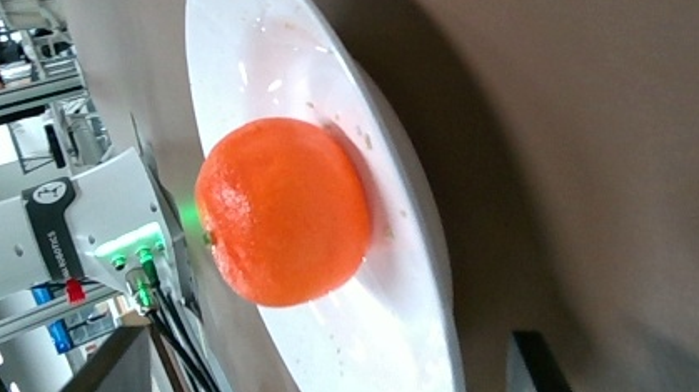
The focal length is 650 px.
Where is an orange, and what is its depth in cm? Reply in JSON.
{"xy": [281, 202], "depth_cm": 21.7}
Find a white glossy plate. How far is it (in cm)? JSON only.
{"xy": [369, 352], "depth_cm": 26.7}
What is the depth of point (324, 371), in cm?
29.5
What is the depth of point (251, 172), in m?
0.22
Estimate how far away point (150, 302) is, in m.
0.77
